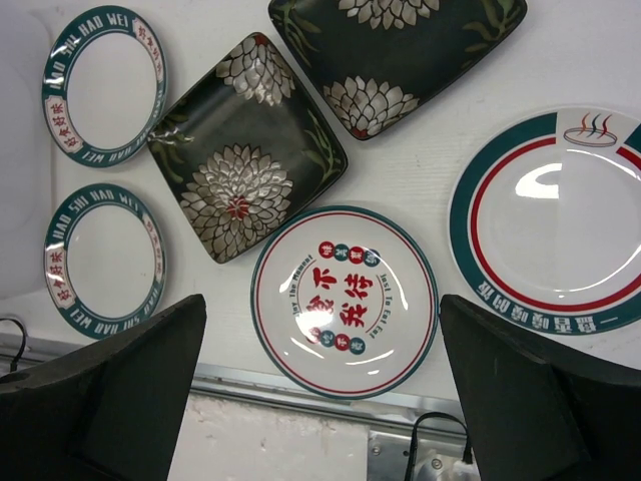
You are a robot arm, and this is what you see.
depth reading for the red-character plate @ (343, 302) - 41.7cm
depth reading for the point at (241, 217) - 43.8cm
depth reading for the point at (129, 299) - 50.5cm
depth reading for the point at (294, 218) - 42.1cm
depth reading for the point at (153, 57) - 47.5cm
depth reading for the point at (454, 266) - 38.3cm
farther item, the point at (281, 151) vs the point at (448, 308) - The point at (281, 151)
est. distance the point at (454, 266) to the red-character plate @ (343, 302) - 11.9cm
